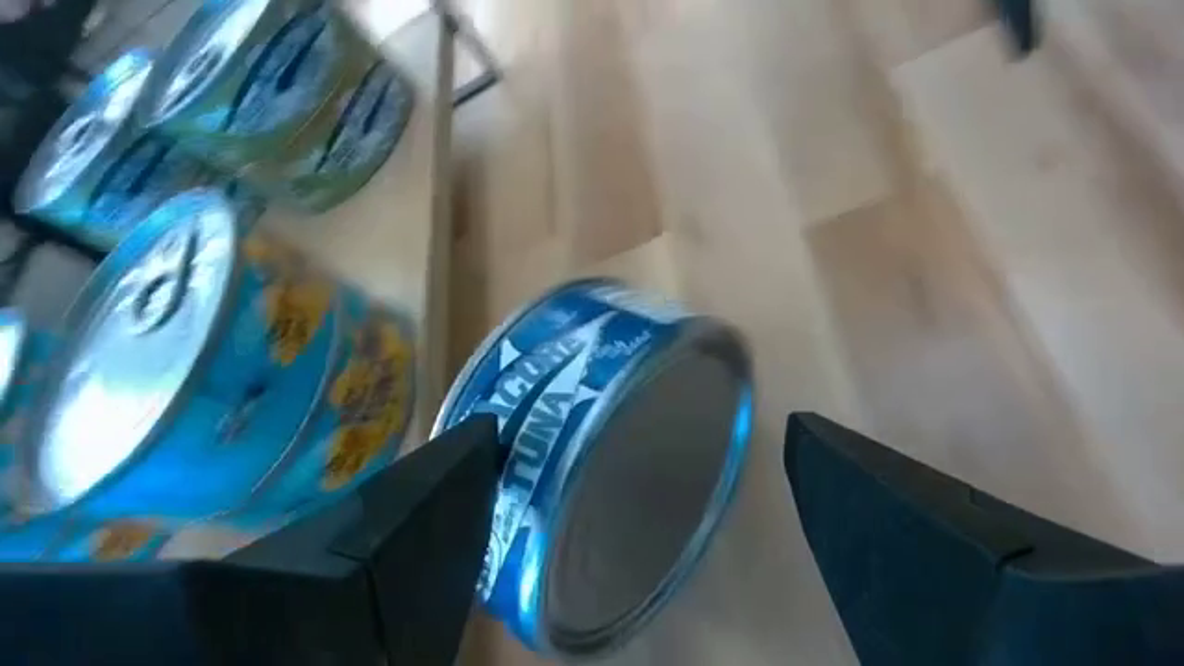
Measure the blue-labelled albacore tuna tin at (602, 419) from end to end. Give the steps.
Actual span ≈ 6.9 cm
Edges: (503, 618), (661, 302)
Apparent span = sqrt((661 - 503)^2 + (618 - 302)^2) = 353 px
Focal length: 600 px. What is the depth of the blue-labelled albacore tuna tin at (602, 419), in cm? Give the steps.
Depth = focal length * actual span / apparent span = 600 * 6.9 / 353 = 11.7 cm
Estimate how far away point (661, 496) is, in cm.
14.7
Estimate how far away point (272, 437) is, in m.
0.147
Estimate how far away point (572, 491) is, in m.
0.108
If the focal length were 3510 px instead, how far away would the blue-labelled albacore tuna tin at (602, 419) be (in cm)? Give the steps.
Depth = focal length * actual span / apparent span = 3510 * 6.9 / 353 = 68.6 cm
